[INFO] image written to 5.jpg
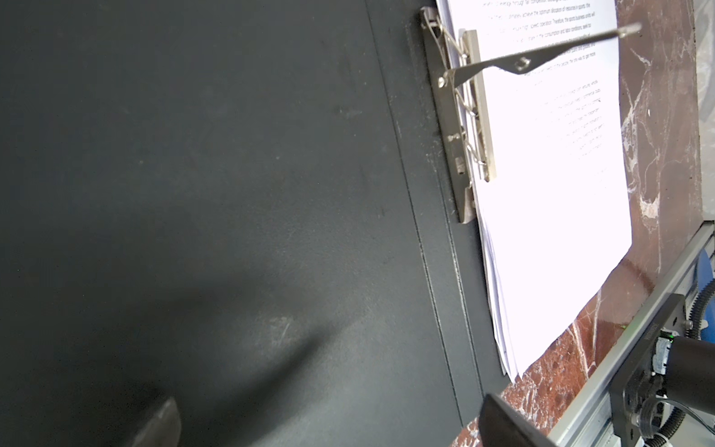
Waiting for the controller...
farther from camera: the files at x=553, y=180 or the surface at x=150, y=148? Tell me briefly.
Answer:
The files at x=553, y=180 are more distant.
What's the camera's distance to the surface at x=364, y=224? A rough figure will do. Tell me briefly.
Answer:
Around 133 millimetres.
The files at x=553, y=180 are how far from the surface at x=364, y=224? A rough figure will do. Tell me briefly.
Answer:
That's roughly 163 millimetres.
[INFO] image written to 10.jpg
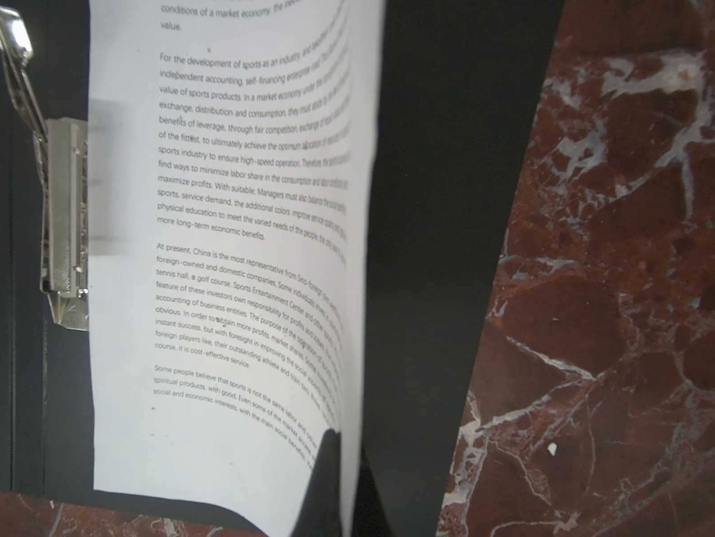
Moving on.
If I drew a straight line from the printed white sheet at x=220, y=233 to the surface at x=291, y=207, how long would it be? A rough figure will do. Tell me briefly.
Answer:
My estimate is 38 millimetres.
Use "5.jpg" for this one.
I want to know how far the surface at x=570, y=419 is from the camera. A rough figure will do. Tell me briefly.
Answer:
About 252 millimetres.
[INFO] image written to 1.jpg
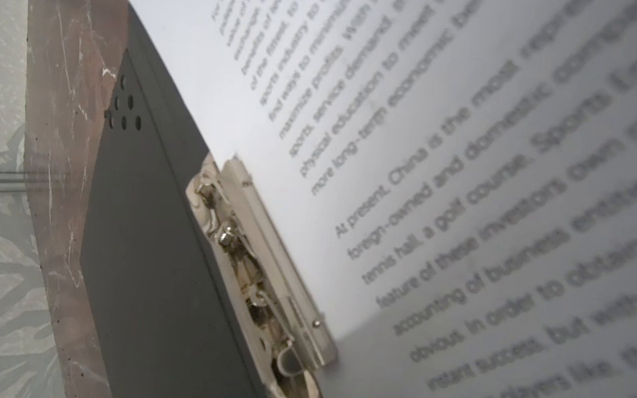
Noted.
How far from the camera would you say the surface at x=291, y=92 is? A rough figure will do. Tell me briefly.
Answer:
The camera is 97 millimetres from the surface at x=291, y=92.
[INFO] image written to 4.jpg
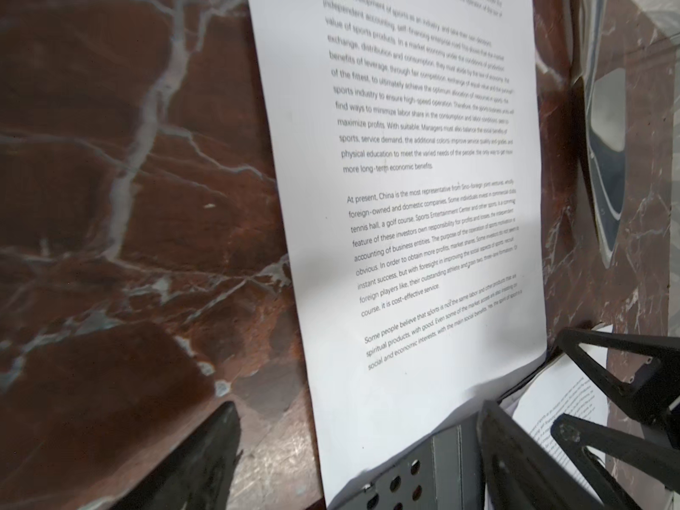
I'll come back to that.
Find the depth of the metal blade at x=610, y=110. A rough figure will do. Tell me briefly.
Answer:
236 millimetres.
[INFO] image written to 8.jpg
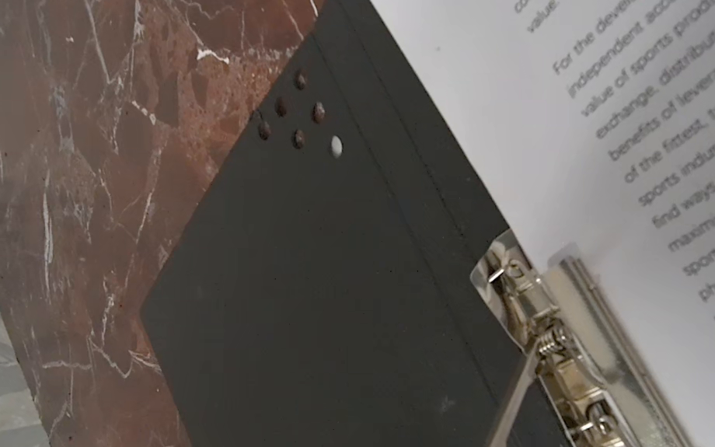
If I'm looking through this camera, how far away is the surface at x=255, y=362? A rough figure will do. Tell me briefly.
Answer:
About 268 millimetres from the camera.
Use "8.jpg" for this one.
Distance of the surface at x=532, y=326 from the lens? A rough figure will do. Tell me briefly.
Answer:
Approximately 144 millimetres.
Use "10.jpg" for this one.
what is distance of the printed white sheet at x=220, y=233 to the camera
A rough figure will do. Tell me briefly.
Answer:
150 millimetres from the camera.
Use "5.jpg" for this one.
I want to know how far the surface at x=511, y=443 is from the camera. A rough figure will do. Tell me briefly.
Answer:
The depth is 79 millimetres.
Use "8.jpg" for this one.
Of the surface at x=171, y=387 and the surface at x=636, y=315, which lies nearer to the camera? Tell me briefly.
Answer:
The surface at x=636, y=315, it seems.
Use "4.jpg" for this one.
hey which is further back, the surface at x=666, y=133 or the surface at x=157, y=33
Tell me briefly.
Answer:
Farther: the surface at x=666, y=133
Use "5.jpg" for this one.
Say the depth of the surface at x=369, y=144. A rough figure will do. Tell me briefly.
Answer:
About 135 millimetres.
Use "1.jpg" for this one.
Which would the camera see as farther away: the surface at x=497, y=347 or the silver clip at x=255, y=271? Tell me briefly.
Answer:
The silver clip at x=255, y=271 is further.
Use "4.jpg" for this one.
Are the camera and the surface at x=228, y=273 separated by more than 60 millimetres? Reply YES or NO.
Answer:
YES
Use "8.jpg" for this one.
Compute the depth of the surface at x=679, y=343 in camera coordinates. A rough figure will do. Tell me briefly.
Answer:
Depth: 119 millimetres.
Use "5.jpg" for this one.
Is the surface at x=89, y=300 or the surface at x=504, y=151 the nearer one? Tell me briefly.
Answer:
That's the surface at x=89, y=300.
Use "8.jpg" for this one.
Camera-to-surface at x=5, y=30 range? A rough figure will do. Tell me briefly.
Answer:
Close to 474 millimetres.
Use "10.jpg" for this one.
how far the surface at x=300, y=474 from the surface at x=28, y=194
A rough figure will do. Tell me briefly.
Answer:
I get 196 millimetres.
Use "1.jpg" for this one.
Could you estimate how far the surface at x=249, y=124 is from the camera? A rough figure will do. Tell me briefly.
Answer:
The surface at x=249, y=124 sits about 110 millimetres away.
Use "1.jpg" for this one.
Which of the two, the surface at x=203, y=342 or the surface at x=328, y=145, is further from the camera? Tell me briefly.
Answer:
The surface at x=203, y=342 sits farther back.
